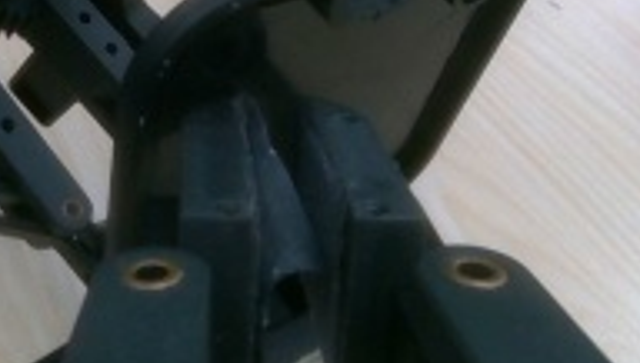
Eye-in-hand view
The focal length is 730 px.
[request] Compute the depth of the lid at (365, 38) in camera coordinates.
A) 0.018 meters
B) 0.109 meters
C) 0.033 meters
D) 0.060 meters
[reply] B
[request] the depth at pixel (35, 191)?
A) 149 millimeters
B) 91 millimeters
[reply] A
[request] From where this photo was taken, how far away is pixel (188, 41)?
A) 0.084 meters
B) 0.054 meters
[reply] A
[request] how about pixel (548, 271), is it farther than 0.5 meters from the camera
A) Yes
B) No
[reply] B
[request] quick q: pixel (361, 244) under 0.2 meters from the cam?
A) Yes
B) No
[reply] A
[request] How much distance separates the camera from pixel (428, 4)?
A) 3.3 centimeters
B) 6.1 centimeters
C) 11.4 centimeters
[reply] C
